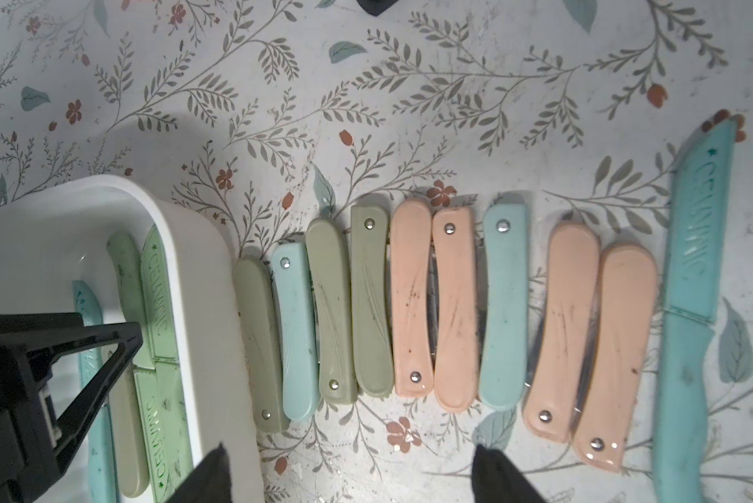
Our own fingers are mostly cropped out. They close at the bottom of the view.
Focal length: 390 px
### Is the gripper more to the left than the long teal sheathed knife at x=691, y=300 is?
Yes

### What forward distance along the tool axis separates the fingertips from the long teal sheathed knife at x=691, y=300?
It's 8.5 cm.

